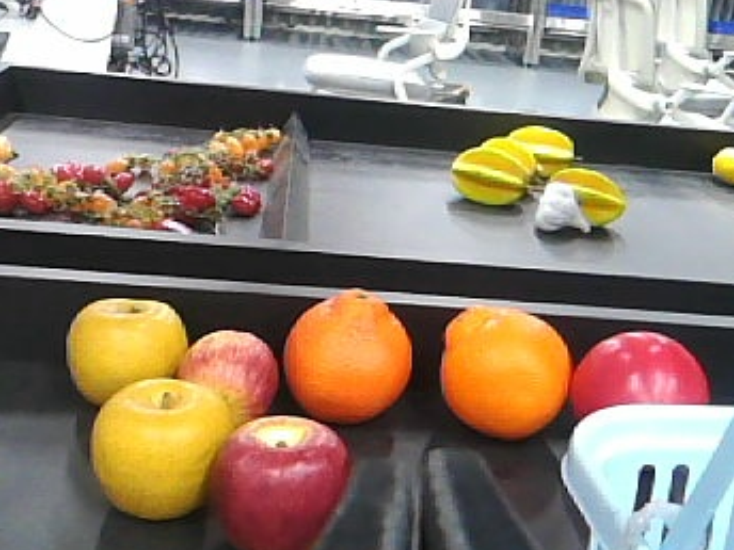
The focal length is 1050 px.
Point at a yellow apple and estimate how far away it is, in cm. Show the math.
Location: (126, 340)
Edges: (68, 363), (180, 320)
Size in pixels = sqrt((180 - 68)^2 + (363 - 320)^2) = 120 px
Physical size: about 7.8 cm
Depth = focal length * physical size / size in pixels = 1050 * 7.8 / 120 = 68.2 cm
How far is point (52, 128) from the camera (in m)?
1.451
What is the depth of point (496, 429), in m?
0.736
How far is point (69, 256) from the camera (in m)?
0.874
